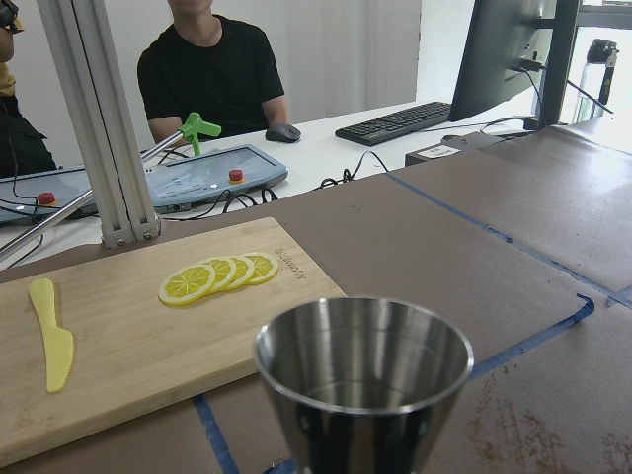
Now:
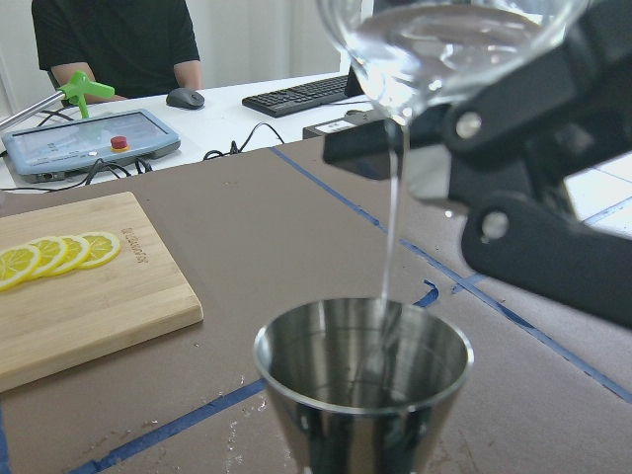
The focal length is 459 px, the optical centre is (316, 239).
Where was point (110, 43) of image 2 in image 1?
[211, 87]
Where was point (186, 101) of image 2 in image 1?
[284, 135]
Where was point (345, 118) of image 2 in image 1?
[443, 143]
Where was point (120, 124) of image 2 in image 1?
[231, 159]
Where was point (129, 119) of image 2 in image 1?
[238, 154]
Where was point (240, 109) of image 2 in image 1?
[334, 140]
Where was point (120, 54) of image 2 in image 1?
[220, 96]
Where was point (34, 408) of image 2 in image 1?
[237, 406]
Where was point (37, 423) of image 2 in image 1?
[244, 418]
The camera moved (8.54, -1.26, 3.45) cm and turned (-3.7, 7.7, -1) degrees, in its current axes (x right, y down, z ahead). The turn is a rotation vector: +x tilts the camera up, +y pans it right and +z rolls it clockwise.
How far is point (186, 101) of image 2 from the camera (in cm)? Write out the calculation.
Same point in image 1: (284, 135)
Lens distortion: small
With the camera's turn undone = (284, 135) rotated by (3.7, -7.7, 1) degrees = (222, 100)
Parallax in x = 222 - 186 = 36 px
Pixels from centre = 222 - 316 = -94 px
Depth = (focal length * move right - pixels from centre * move ahead) / parallax = (459 * 8.54 - (-94) * 3.45) / 36 = (3919.86 - (-324.3)) / 36 = 4244.16 / 36 = 117.9 cm
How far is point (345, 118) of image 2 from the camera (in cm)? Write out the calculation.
Same point in image 1: (443, 143)
Lens distortion: small
With the camera's turn undone = (443, 143) rotated by (3.7, -7.7, 1) degrees = (382, 116)
Parallax in x = 382 - 345 = 37 px
Pixels from centre = 382 - 316 = 66 px
Depth = (focal length * move right - pixels from centre * move ahead) / parallax = (459 * 8.54 - 66 * 3.45) / 37 = (3919.86 - 227.7) / 37 = 3692.16 / 37 = 99.8 cm
